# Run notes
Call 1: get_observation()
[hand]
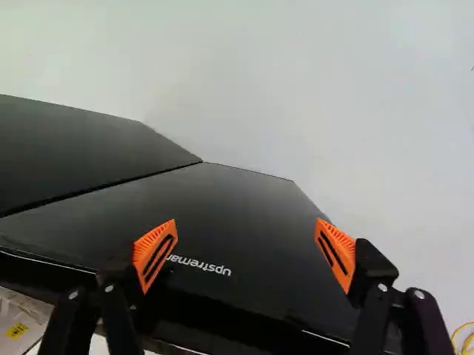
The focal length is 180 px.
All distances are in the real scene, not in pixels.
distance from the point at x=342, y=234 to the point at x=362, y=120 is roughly 869 mm
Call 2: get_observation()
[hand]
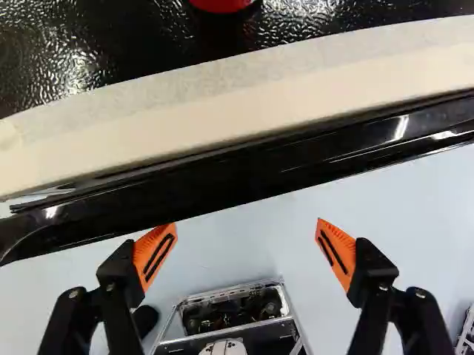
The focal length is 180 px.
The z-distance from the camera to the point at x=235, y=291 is 892 mm.
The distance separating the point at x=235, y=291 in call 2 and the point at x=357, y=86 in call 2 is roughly 992 mm.
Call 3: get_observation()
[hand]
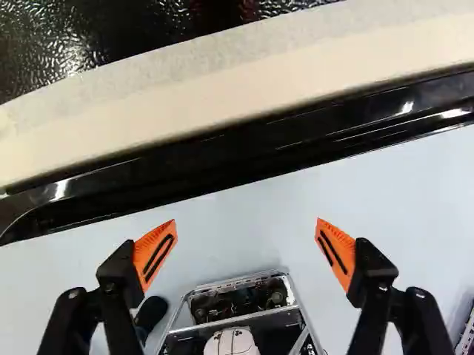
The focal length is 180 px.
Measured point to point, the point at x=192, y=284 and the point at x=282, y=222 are 594 mm apart.
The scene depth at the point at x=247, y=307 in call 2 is 857 mm.
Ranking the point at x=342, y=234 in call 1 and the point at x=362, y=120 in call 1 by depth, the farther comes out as the point at x=362, y=120 in call 1.
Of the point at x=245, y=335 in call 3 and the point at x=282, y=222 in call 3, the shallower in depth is the point at x=245, y=335 in call 3.
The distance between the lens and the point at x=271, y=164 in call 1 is 883 mm.
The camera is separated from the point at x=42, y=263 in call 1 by 156 mm.
